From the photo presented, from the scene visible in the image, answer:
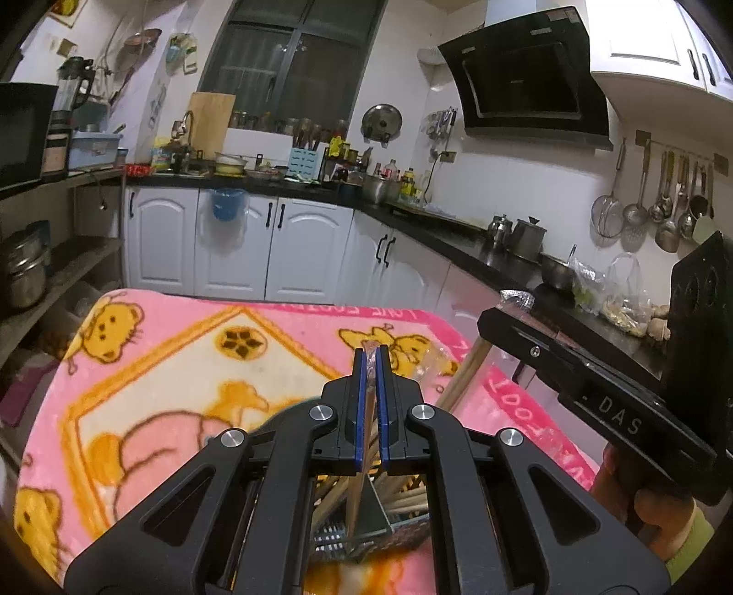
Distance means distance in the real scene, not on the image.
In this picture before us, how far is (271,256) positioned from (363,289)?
520 mm

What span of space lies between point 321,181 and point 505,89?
4.110 feet

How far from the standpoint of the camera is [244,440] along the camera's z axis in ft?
0.205

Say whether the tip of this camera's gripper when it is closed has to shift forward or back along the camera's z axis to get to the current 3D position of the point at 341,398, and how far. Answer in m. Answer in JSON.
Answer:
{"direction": "back", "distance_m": 0.043}

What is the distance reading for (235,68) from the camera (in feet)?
4.595

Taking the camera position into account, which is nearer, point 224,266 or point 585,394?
point 585,394

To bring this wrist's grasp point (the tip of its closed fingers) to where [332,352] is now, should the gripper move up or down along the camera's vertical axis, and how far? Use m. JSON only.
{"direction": "down", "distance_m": 0.068}

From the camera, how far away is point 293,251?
1449 mm

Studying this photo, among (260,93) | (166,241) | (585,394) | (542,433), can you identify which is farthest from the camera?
(260,93)

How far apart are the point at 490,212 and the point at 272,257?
1.154m

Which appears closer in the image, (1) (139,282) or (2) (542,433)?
(2) (542,433)

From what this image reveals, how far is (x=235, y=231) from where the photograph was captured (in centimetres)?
128.9

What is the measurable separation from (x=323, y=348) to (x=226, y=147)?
167.9 centimetres

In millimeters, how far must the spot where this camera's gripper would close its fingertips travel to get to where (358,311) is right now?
507

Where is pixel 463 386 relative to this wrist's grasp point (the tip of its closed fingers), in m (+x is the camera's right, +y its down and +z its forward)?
(0.058, 0.021, 0.023)

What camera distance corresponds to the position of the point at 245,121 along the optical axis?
4.984 feet

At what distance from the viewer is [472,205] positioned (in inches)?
56.02

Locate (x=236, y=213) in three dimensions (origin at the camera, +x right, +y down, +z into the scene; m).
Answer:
(-0.613, -0.368, 1.206)

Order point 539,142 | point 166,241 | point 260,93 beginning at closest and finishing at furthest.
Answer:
1. point 539,142
2. point 166,241
3. point 260,93

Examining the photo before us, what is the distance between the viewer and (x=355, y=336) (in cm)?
53.8

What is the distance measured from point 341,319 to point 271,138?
5.237 feet

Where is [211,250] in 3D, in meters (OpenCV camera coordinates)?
(-0.790, -0.210, 1.282)

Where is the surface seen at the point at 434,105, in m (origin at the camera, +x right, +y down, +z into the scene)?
(0.509, -1.387, 1.731)

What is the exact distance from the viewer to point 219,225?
4.070ft

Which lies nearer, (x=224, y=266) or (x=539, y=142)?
(x=539, y=142)

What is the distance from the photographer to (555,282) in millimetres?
592

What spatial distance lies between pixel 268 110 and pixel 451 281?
1.733 meters
